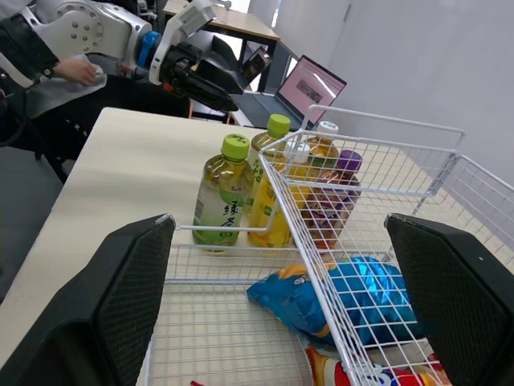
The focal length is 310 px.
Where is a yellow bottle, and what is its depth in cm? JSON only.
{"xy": [277, 237], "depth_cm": 39.8}
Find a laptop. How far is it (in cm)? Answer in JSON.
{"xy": [311, 84], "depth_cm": 119.6}
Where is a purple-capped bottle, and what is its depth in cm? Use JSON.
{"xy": [329, 207], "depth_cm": 38.1}
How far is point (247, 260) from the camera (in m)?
0.396
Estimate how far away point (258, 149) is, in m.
0.419
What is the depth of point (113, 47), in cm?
36.9
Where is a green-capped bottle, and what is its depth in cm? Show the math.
Pixel: (227, 180)
Opposite edges: (213, 245), (237, 134)
Size in the image = √((237 − 213)² + (245 − 134)²) = 114 px
Real size ≈ 13.7 cm
Depth = focal length × real size ÷ size in the image = 310 × 13.7 ÷ 114 = 37.3 cm
